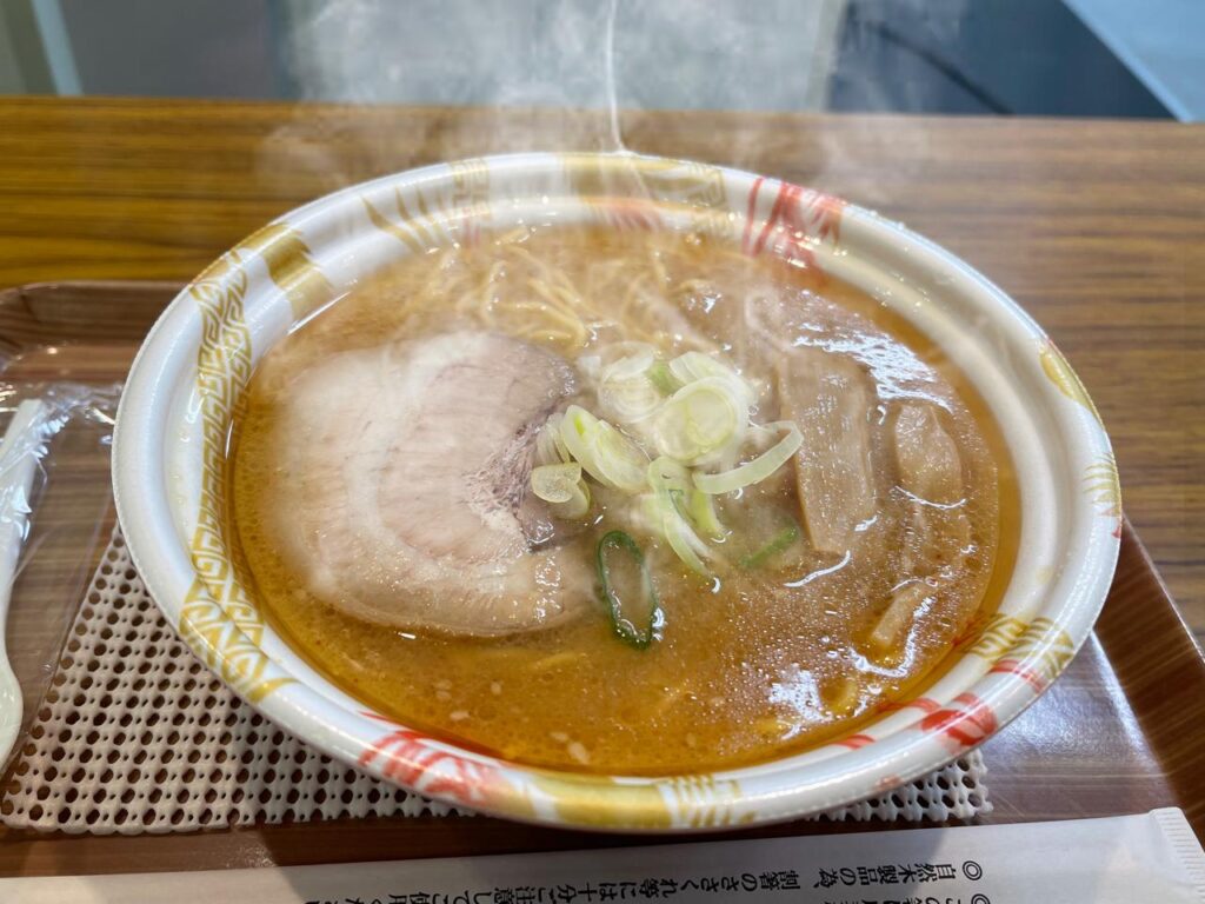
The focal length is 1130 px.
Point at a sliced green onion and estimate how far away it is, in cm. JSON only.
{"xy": [645, 591], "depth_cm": 22.1}
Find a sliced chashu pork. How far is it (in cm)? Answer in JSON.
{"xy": [425, 485], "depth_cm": 23.2}
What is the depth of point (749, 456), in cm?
24.1
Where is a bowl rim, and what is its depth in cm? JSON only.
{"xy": [597, 790], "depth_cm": 17.5}
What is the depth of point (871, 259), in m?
0.279
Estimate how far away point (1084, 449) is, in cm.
22.6
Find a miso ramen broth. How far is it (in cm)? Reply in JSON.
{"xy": [617, 497], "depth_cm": 23.2}
